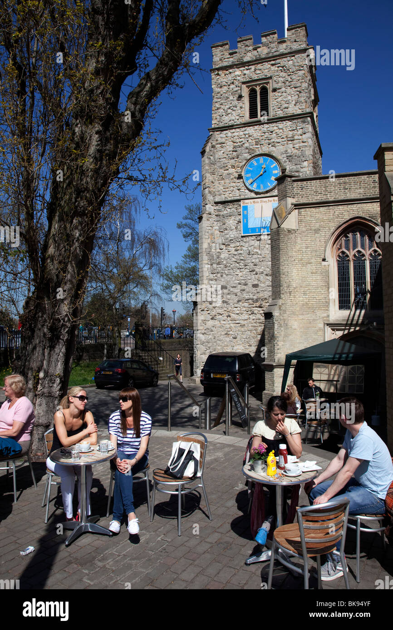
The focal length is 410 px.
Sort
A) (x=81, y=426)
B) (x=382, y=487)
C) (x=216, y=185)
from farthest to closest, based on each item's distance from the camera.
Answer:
(x=216, y=185), (x=81, y=426), (x=382, y=487)

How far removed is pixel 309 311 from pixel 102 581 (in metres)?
11.6

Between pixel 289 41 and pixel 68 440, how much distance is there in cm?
2239

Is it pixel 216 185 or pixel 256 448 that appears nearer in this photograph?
pixel 256 448

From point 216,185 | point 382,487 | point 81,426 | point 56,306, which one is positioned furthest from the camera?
point 216,185

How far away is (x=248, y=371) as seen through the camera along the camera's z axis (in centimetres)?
1652

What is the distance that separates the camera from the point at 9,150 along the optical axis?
259 inches

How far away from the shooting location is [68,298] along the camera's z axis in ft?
23.6

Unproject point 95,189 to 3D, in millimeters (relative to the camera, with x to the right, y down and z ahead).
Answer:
(-1810, -2257, 7406)

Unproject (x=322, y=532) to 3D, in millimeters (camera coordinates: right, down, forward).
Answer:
(1000, 1732, 3283)

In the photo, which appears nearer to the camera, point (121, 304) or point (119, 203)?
point (119, 203)

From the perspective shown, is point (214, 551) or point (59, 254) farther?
point (59, 254)

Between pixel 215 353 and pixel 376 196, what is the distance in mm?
8101

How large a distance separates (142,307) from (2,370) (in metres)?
10.0

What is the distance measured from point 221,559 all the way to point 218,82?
890 inches

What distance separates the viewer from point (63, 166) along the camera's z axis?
7219 millimetres

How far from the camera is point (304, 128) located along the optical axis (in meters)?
19.7

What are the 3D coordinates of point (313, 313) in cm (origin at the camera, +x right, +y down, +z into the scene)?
(394, -5, 1388)

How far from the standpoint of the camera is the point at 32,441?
23.5 feet

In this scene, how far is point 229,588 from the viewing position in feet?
11.1

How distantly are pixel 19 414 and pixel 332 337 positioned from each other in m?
10.8

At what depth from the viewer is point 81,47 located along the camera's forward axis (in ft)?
24.7
